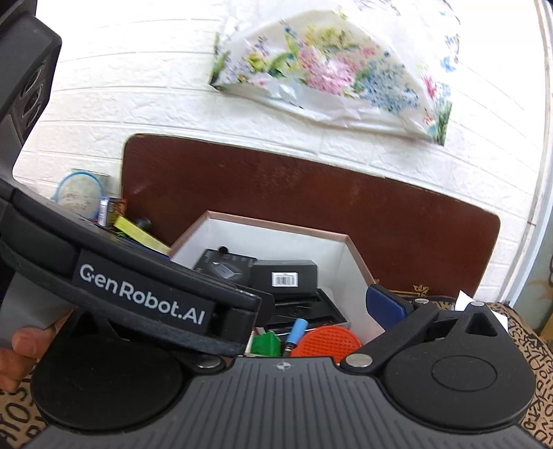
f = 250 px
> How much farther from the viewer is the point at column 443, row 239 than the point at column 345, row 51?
5.5 in
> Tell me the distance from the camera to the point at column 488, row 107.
16.9 in
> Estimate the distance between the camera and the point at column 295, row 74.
15.3 in
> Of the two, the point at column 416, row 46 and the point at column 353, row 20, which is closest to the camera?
The point at column 353, row 20
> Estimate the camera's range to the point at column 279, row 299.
15.7 in
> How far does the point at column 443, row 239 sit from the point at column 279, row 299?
14.8 in
